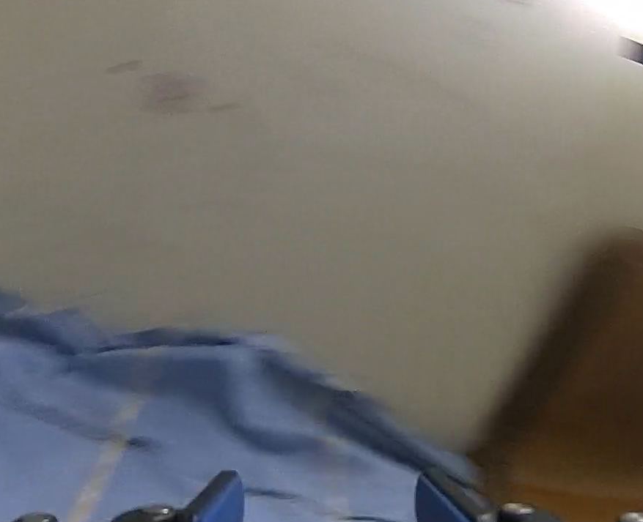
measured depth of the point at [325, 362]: 44.2 cm
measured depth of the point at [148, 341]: 39.8 cm
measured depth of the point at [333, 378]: 43.9 cm
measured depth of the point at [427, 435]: 46.8 cm
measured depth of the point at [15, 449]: 27.4 cm
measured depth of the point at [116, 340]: 39.8 cm
